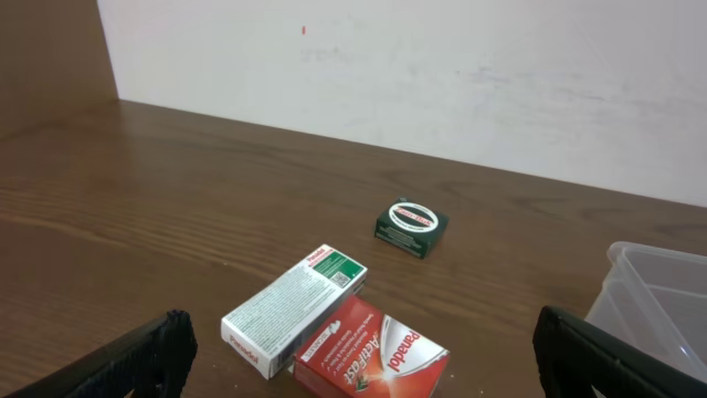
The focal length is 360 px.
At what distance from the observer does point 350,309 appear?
27.8 centimetres

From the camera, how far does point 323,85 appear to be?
584 mm

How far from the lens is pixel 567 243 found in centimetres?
43.8

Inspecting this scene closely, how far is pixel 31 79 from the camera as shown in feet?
1.695

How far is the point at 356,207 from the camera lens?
45.3 cm

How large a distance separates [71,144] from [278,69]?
0.321 meters

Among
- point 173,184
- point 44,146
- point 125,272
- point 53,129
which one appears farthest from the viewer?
point 53,129

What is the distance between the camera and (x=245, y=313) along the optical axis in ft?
0.869

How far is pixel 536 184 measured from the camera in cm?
56.8

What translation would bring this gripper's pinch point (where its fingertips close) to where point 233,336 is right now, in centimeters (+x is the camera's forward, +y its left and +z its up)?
(16.2, 8.7, -6.4)

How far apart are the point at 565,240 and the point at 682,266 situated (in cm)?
17.4

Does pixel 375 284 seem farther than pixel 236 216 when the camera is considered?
No

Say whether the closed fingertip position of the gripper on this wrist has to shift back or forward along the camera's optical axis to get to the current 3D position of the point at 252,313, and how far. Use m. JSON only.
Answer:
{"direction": "forward", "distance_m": 0.170}

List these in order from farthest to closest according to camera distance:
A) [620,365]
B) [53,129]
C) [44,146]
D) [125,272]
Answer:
1. [53,129]
2. [44,146]
3. [125,272]
4. [620,365]

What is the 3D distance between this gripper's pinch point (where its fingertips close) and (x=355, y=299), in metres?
0.198

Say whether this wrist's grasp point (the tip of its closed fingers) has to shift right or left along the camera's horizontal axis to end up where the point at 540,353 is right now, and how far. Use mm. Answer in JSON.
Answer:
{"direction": "right", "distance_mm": 46}

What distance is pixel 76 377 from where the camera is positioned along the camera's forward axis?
6.2cm

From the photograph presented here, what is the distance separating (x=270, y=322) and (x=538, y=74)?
495 millimetres

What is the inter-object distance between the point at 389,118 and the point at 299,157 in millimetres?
161

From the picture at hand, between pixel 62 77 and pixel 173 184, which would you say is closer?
pixel 173 184

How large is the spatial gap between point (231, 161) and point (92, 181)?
6.59 inches

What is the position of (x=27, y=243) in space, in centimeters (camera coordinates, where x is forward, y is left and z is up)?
(33.4, 31.0, -4.1)

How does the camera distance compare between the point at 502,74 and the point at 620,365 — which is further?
the point at 502,74

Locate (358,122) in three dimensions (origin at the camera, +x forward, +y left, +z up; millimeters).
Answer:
(603, -4, 131)

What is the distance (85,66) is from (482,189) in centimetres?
67.8

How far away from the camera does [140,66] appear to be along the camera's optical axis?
63.0 centimetres

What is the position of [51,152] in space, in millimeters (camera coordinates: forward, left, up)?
(479, 412, 65)
